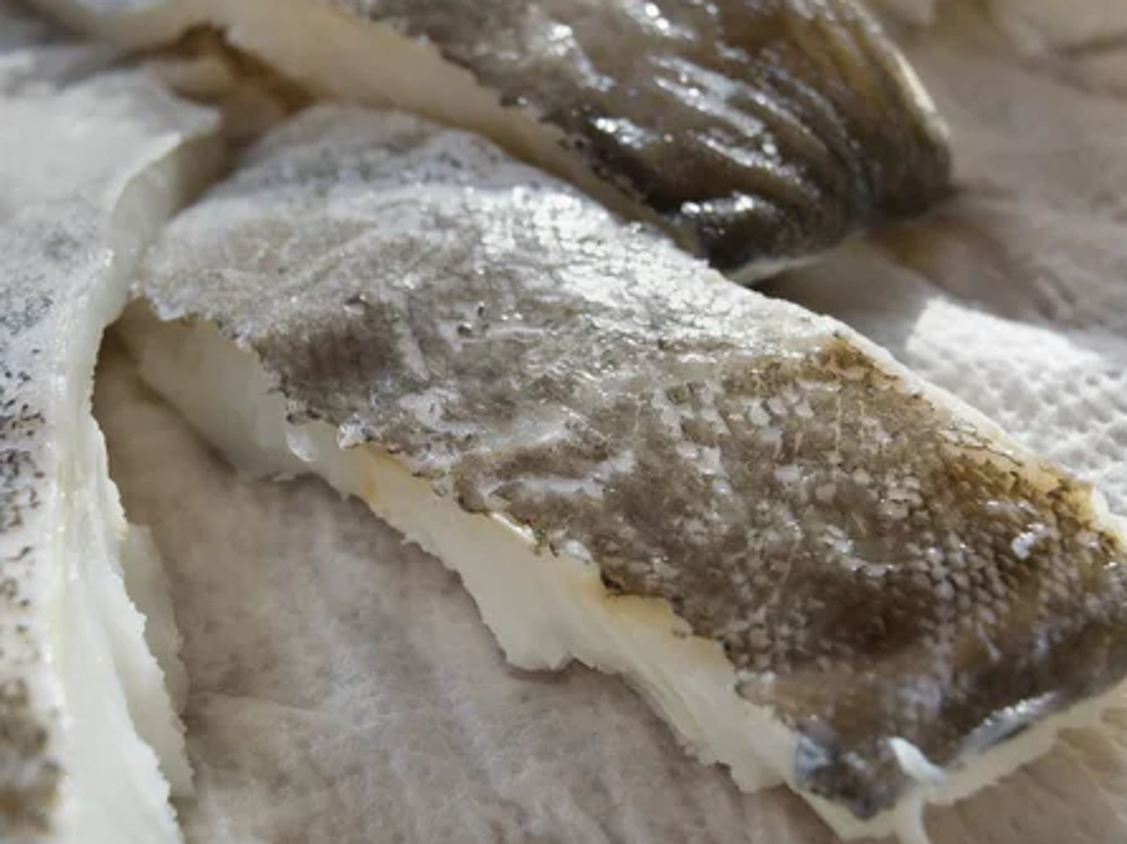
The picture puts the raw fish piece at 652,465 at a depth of twenty-two centimetres.
